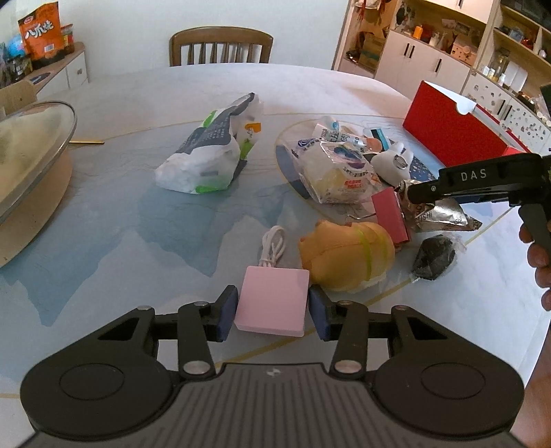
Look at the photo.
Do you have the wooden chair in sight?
Yes
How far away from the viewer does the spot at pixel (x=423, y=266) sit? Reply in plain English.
From the lens, the spot at pixel (x=423, y=266) is about 200 mm away.
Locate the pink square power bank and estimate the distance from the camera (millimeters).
(x=273, y=300), 138 mm
